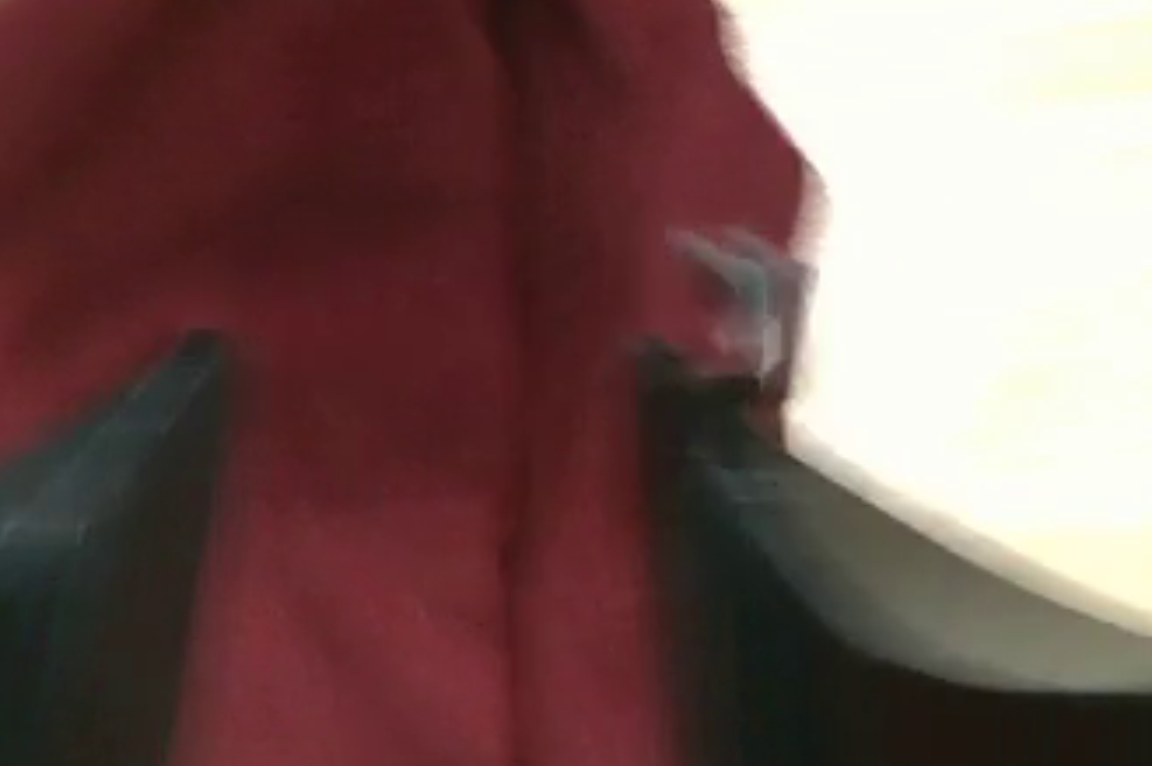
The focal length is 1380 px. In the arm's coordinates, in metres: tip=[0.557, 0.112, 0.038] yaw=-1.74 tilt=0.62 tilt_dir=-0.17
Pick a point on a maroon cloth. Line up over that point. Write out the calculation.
Maroon cloth: pixel (383, 99)
Where the gripper would land: (423, 310)
Offset right in the picture ~ -0.006 m
Offset up in the picture ~ 0.026 m
Picture right, in the arm's axes = (cos(yaw), sin(yaw)) = (cos(-1.74), sin(-1.74)) = (-0.168, -0.986)
Picture up, in the arm's axes = (-sin(yaw), cos(yaw)) = (0.986, -0.168)
Move = offset right * picture right + offset up * picture up = -0.006 * (-0.168, -0.986) + 0.026 * (0.986, -0.168) = (0.027, 0.002) m
Target = tip + move = (0.557, 0.112) + (0.027, 0.002) = (0.584, 0.114) m
Distance to move = sqrt(0.027**2 + 0.002**2) = 0.027 m
Lined up before the move (within 0.02 m)? 0.027 >= 0.02, so no
